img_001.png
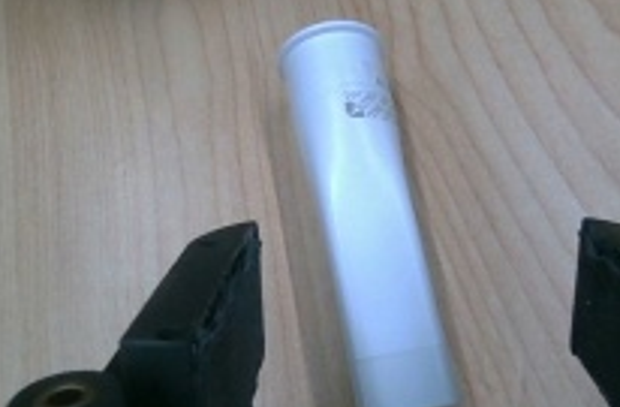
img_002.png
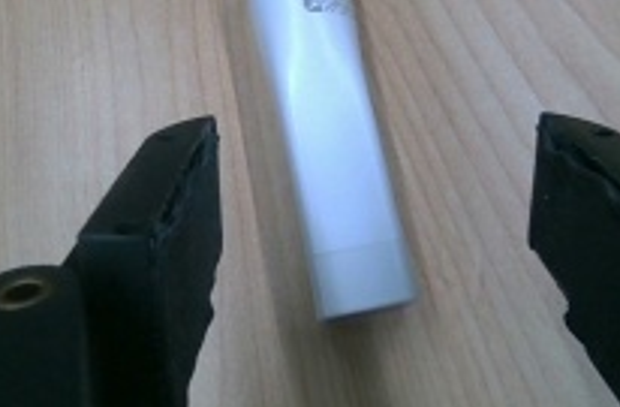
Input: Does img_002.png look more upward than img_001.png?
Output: no
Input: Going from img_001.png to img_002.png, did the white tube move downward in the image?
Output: no
